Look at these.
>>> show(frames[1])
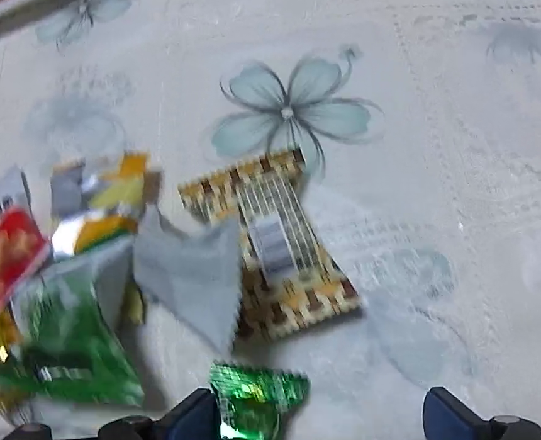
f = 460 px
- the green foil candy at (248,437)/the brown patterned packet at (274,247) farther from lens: The brown patterned packet
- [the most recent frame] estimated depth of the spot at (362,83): 21.6 centimetres
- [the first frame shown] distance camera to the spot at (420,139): 19.7 centimetres
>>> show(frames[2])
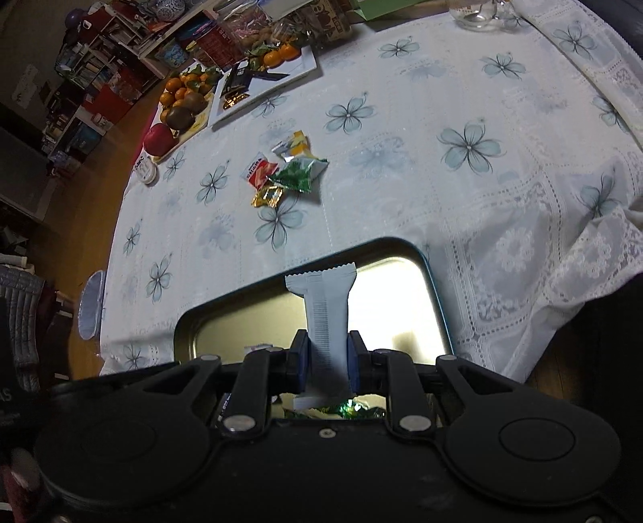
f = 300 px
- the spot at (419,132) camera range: 33.0 centimetres
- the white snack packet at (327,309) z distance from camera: 13.8 centimetres
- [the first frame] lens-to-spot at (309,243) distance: 16.7 centimetres
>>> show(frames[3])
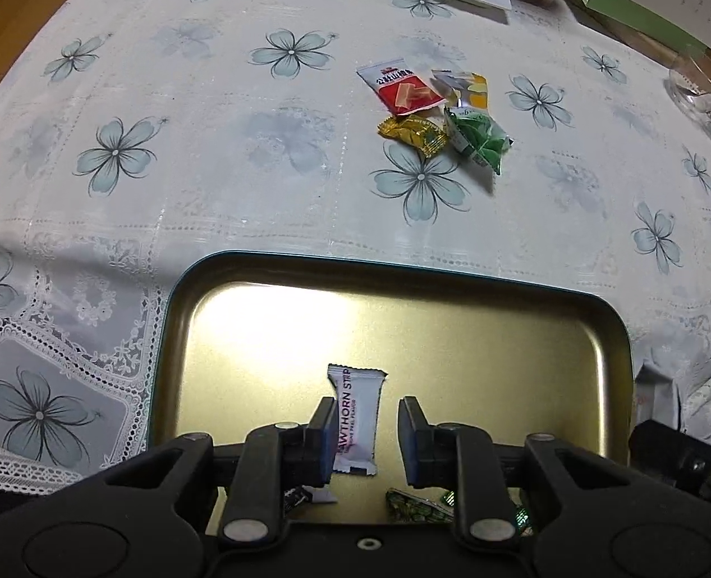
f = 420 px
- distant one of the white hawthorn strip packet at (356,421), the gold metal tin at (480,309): The gold metal tin
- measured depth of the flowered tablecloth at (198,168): 29.4 centimetres
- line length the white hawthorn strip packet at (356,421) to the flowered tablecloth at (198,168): 21.5 centimetres
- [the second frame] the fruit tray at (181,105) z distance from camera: 58.3 centimetres
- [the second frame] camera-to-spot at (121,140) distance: 184.3 centimetres
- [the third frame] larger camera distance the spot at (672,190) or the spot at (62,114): The spot at (672,190)
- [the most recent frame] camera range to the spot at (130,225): 27.3 centimetres
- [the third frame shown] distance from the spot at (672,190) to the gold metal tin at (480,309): 30.7 centimetres
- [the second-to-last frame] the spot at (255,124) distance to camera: 47.5 centimetres
